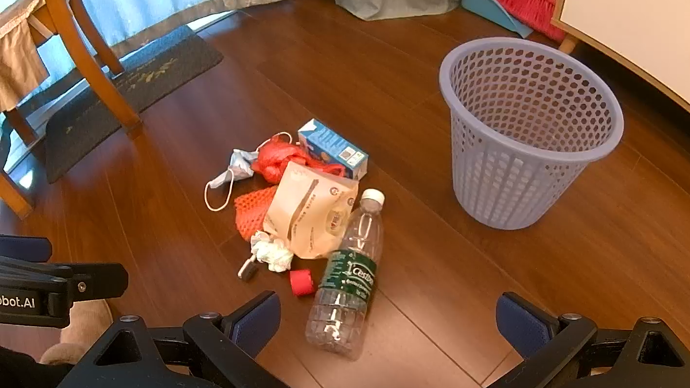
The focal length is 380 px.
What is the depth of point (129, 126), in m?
0.749
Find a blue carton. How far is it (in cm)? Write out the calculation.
Location: (333, 147)
Opposite edges: (324, 162), (342, 136)
Apparent size = √((342 - 324)² + (162 - 136)²) = 32 px
True size ≈ 5.4 cm
Depth = focal length · true size / apparent size = 380 · 5.4 / 32 = 64.1 cm
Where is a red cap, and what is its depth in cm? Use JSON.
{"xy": [302, 282], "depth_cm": 50.6}
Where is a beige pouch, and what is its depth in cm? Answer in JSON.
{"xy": [311, 213], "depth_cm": 52.3}
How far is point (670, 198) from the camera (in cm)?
61.0
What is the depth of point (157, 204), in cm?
62.7
